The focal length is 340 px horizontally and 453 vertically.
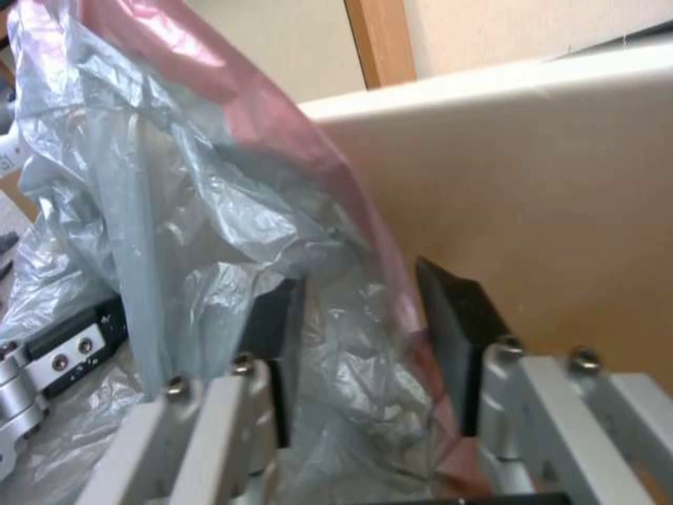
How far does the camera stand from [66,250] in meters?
0.152

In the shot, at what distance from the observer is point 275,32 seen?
30.6 centimetres

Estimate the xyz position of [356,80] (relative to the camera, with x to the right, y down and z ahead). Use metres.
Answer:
(0.016, -0.121, 0.323)

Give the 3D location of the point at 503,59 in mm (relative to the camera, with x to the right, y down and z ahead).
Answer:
(306, -269, 638)

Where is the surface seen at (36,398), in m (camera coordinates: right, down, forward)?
(-0.128, 0.046, 0.144)

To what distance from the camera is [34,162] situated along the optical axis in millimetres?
138

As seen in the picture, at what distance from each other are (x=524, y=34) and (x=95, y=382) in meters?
0.713

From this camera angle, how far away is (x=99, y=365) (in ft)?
0.529

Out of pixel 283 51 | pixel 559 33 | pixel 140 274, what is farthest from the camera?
pixel 559 33

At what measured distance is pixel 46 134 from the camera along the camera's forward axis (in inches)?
5.27

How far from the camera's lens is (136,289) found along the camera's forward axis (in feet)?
0.441

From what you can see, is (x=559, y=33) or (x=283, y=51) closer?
(x=283, y=51)

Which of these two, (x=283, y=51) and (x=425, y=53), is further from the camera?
(x=425, y=53)

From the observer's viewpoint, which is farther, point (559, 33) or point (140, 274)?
point (559, 33)

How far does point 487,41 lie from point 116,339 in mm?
673

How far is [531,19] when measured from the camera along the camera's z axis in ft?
1.948

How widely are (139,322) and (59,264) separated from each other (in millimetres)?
53

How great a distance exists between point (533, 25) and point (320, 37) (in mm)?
486

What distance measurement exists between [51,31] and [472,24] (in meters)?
0.640

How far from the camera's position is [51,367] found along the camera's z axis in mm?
147

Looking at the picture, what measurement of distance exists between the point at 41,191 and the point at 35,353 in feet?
0.169

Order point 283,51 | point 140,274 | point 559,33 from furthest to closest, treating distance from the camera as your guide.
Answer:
point 559,33, point 283,51, point 140,274

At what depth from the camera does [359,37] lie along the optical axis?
0.299m
